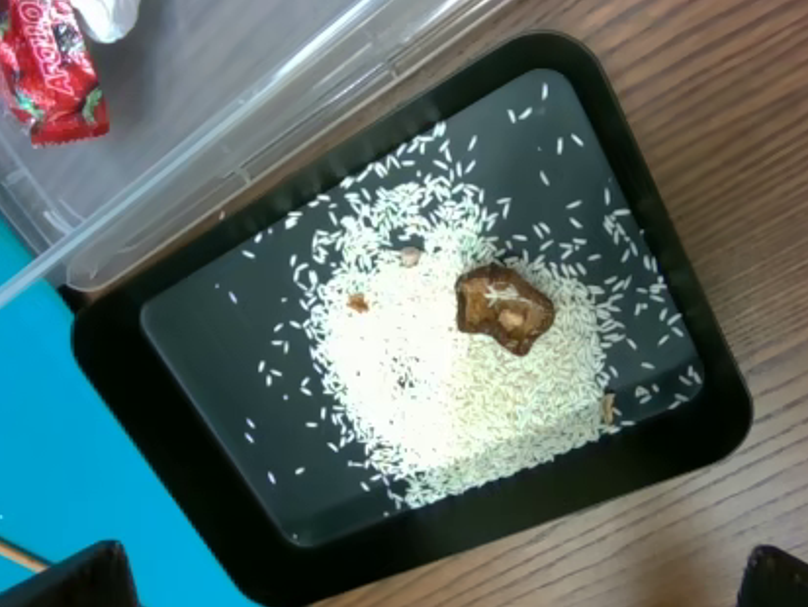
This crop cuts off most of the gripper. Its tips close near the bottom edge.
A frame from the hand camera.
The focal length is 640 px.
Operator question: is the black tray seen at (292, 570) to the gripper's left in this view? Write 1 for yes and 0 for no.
1
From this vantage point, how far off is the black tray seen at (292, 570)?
Somewhere near 0.358 m.
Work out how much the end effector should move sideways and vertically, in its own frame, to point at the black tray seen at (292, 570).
Shift 0.080 m left and 0.193 m down.
